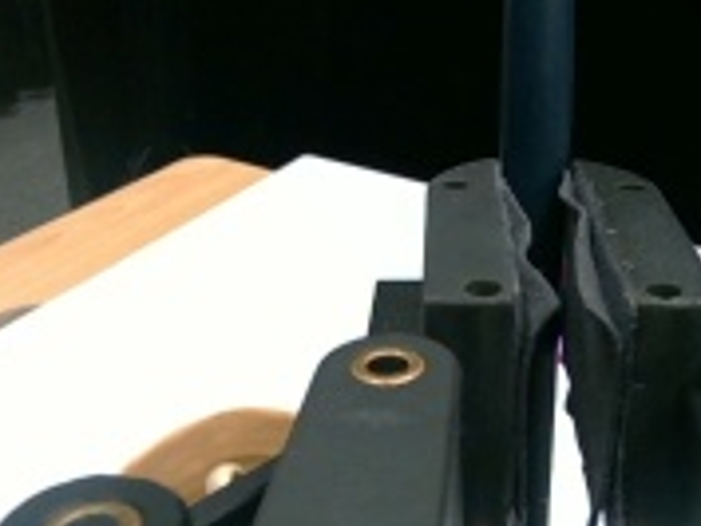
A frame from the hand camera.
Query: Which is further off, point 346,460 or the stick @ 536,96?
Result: The stick @ 536,96, I'd say.
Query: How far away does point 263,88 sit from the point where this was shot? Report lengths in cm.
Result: Estimated at 118.9 cm.
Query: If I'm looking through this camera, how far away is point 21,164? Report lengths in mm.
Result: It's about 2255 mm away.
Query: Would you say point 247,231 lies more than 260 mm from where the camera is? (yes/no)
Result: yes
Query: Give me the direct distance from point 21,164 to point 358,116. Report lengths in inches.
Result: Somewhere around 56.1 in.
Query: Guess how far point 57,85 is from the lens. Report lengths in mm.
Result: Its depth is about 1402 mm.
